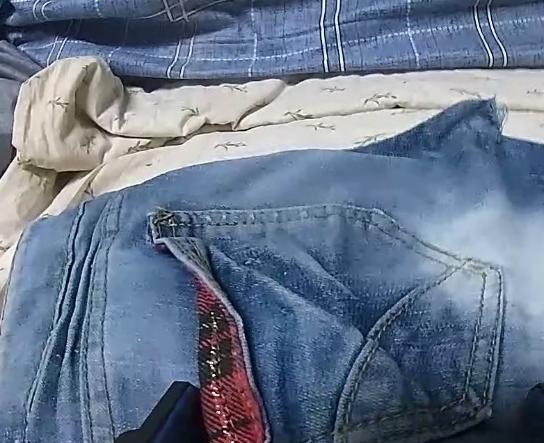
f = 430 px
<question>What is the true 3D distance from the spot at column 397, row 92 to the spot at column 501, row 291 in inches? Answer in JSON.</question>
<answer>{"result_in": 9}</answer>
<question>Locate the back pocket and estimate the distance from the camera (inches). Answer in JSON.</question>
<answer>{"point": [364, 334], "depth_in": 5}</answer>
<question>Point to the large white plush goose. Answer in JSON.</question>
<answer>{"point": null}</answer>
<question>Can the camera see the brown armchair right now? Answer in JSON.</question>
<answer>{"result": false}</answer>
